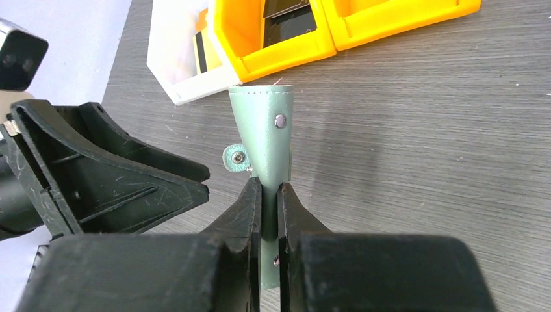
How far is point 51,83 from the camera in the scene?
1.857ft

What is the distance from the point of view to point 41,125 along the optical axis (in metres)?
0.16

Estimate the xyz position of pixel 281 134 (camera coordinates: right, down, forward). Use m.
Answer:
(0.002, -0.010, 0.127)

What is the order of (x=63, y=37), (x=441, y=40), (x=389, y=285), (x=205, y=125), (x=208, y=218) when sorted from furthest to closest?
(x=63, y=37), (x=205, y=125), (x=208, y=218), (x=441, y=40), (x=389, y=285)

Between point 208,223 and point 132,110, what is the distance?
11.24 inches

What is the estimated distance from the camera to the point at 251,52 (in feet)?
1.13

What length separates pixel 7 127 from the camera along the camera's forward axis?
0.540ft

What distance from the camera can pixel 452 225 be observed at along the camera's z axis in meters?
0.23

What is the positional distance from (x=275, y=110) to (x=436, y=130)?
7.41 inches

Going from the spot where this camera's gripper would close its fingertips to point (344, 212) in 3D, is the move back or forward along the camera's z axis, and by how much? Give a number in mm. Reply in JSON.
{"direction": "forward", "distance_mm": 126}

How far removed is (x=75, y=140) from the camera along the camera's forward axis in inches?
6.65

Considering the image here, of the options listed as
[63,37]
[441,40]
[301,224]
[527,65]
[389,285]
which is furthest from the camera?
[63,37]

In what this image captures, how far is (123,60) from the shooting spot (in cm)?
56.4

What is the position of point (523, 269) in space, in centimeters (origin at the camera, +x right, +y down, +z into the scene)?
(17.8, 8.1, 20.1)

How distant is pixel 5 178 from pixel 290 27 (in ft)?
1.00

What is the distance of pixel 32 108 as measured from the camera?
0.512 ft

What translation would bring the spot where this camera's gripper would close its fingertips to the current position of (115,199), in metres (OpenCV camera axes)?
(-0.103, 0.011, 0.035)

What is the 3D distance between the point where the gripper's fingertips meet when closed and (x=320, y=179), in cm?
15.4

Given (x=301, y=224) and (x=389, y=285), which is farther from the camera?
(x=301, y=224)

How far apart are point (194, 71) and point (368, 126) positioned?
274mm

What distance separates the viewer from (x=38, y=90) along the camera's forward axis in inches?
21.66

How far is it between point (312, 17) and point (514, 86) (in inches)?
8.35

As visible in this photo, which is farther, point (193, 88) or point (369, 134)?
point (193, 88)

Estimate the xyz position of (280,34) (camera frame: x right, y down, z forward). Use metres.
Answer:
(0.004, -0.153, 0.349)

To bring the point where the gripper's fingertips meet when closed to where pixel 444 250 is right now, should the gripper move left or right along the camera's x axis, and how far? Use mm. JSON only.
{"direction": "right", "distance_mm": 23}

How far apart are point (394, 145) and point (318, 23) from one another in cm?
13.7

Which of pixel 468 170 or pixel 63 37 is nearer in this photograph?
pixel 468 170
